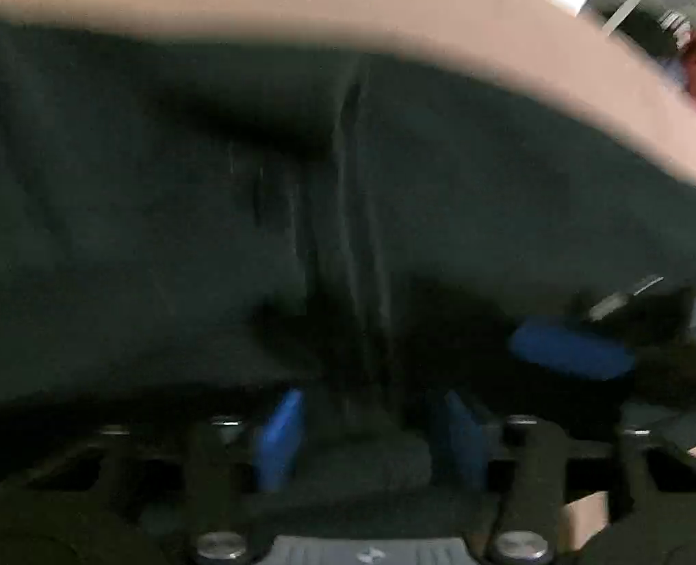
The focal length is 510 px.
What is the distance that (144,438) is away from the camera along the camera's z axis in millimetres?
92

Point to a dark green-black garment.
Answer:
[122,212]

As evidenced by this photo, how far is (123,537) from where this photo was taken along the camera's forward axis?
6.2 centimetres

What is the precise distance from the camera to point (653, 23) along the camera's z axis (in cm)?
96.5

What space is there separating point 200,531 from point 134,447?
30 millimetres

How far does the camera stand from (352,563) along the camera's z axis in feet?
0.201

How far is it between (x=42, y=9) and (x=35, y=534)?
33.2 cm

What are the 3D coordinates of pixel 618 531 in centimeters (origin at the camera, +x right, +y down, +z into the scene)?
(3.9, 3.6, 6.0)

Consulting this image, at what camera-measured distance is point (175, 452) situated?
8.9 centimetres

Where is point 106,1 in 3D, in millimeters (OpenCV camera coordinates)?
(-167, -192, 280)

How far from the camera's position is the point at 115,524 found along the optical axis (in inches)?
2.52

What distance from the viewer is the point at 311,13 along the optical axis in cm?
35.7

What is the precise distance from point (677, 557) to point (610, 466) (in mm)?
31

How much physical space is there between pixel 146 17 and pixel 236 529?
32.8 centimetres

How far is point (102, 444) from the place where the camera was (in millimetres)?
88
